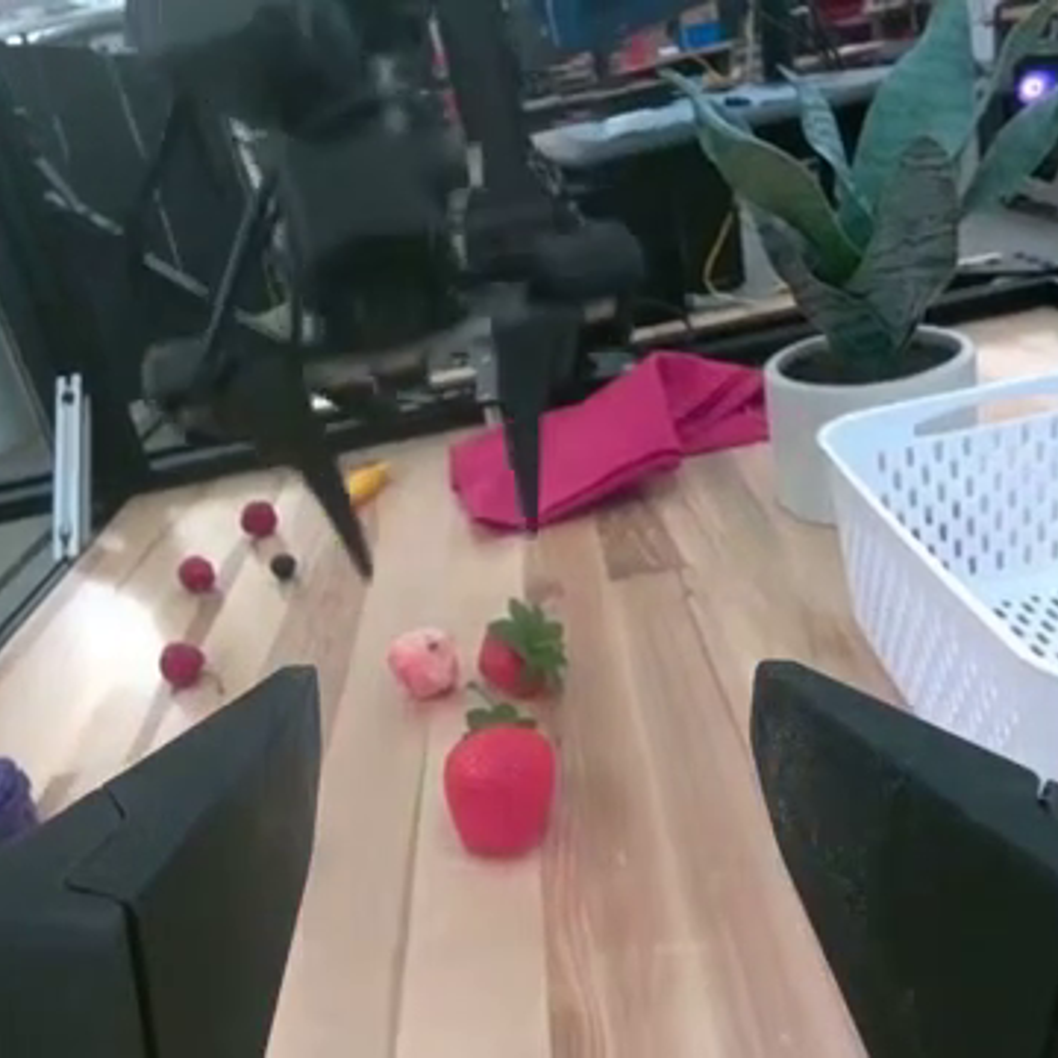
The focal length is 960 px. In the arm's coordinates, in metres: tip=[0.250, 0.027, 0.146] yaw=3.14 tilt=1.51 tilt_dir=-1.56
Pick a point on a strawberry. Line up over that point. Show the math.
Strawberry: pixel (524, 650)
Going straight down, the gripper lands: below the image
Gap right in the image ≈ -0.005 m
Gap up in the image ≈ 0.252 m
Image right, in the arm's axes = (cos(yaw), sin(yaw)) = (cos(3.14), sin(3.14)) = (-1.000, 0.002)
Image up, in the arm's axes = (-sin(yaw), cos(yaw)) = (-0.002, -1.000)
Move = gap right × image right + gap up × image up = -0.005 × (-1.000, 0.002) + 0.252 × (-0.002, -1.000) = (0.004, -0.252) m
Goal = tip + move = (0.250, 0.027) + (0.004, -0.252) = (0.254, -0.225) m
Length of the move = √(0.004² + (-0.252)²) = 0.252 m
Lined up before the move (within 0.02 m)? 0.252 ≥ 0.02, so no
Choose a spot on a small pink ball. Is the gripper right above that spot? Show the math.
Small pink ball: pixel (421, 656)
Going straight down, the gripper lands: below the image
Gap right in the image ≈ -0.050 m
Gap up in the image ≈ 0.265 m
Image right, in the arm's axes = (cos(yaw), sin(yaw)) = (cos(3.14), sin(3.14)) = (-1.000, 0.002)
Image up, in the arm's axes = (-sin(yaw), cos(yaw)) = (-0.002, -1.000)
Move = gap right × image right + gap up × image up = -0.050 × (-1.000, 0.002) + 0.265 × (-0.002, -1.000) = (0.049, -0.265) m
Goal = tip + move = (0.250, 0.027) + (0.049, -0.265) = (0.299, -0.238) m
Length of the move = √(0.049² + (-0.265)²) = 0.269 m
Lined up (within 0.02 m)? 0.269 ≥ 0.02, so no
